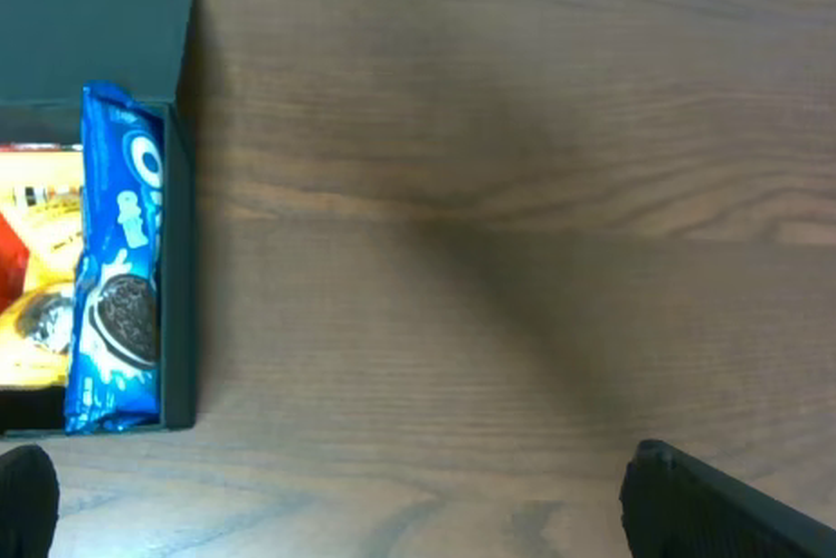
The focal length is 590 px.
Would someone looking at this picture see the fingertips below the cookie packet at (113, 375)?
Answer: Yes.
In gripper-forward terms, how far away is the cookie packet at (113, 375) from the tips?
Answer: 156 mm.
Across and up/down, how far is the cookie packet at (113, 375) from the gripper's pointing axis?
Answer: Left 104 mm, down 86 mm.
